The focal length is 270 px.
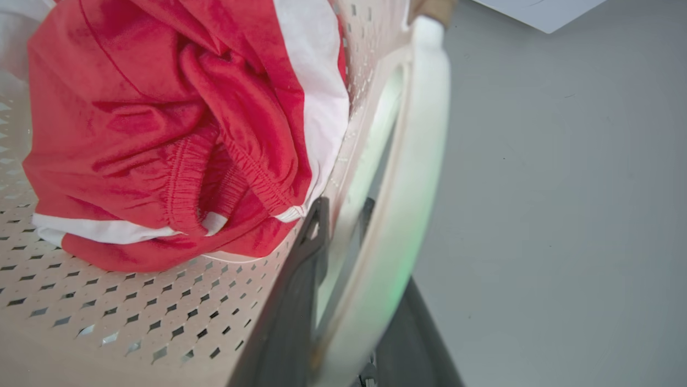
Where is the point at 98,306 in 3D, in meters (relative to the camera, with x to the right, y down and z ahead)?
(-0.165, 0.076, 0.174)

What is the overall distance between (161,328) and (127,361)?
0.026 meters

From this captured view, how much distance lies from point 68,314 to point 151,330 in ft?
0.171

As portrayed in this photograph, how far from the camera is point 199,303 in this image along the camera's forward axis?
0.648 ft

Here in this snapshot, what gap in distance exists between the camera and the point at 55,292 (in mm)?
170

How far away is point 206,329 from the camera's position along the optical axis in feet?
0.607

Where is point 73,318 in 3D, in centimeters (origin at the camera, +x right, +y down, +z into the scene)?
(-17.1, 7.9, 16.2)

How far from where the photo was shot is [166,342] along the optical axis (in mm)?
169

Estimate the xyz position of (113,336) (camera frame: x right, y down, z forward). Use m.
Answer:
(-0.144, 0.089, 0.162)

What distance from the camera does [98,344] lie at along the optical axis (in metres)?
0.155

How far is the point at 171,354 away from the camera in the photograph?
0.165 m

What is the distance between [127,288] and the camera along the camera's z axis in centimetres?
19.3

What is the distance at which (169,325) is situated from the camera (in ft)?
0.587

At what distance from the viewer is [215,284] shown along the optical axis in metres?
0.215
